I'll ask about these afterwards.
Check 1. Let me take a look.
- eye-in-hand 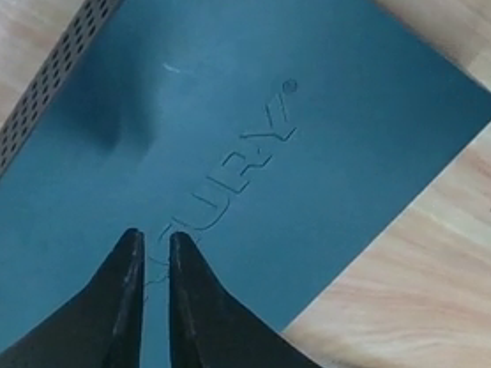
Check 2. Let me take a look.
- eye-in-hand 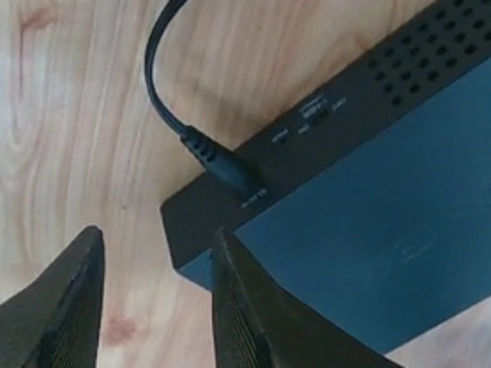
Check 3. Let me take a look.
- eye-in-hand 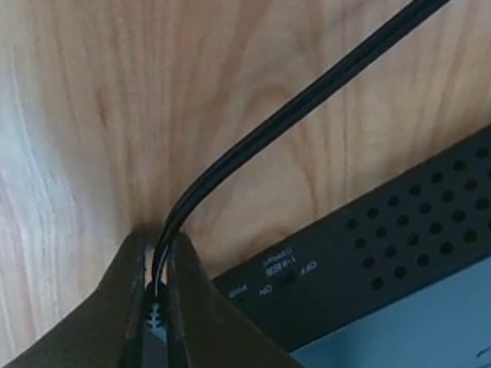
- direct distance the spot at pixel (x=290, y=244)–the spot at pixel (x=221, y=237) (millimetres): 16
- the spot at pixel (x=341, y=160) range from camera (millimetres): 144
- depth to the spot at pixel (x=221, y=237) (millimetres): 154
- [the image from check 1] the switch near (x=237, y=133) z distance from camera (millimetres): 167
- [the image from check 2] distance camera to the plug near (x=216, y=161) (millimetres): 174
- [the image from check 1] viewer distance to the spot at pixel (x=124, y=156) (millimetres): 162
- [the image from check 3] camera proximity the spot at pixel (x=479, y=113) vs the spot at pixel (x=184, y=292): spot at pixel (x=184, y=292)
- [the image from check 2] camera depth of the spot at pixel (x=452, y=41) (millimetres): 168
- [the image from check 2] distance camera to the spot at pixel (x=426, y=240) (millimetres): 207
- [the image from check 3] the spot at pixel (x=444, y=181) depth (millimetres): 144
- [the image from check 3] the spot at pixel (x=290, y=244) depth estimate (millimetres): 157
